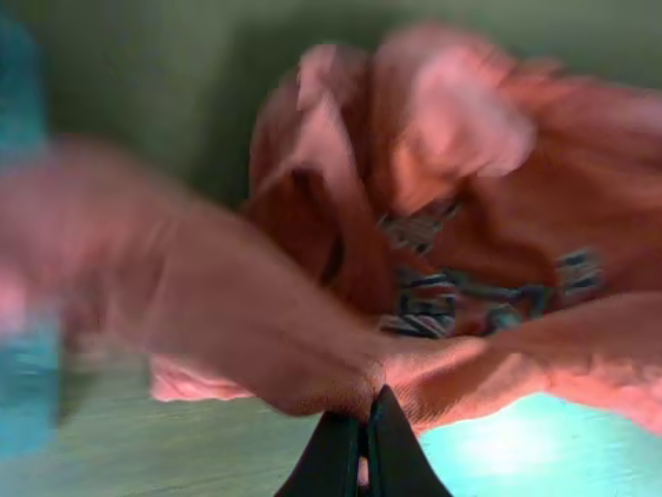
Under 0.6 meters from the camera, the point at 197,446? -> yes
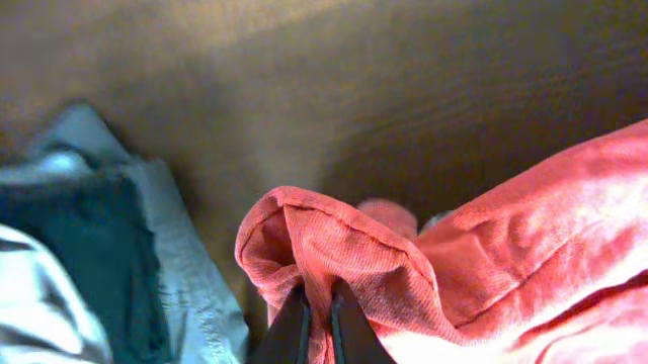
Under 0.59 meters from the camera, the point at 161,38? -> yes
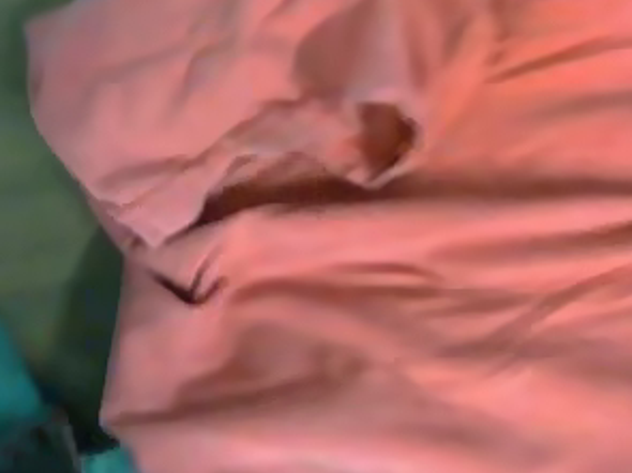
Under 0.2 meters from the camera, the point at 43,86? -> no
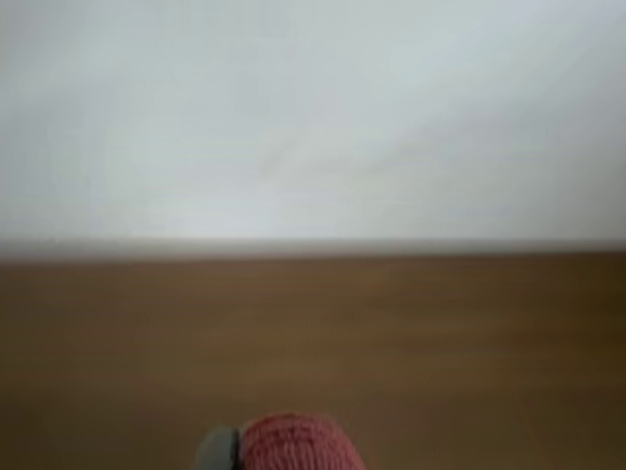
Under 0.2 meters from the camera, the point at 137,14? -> no
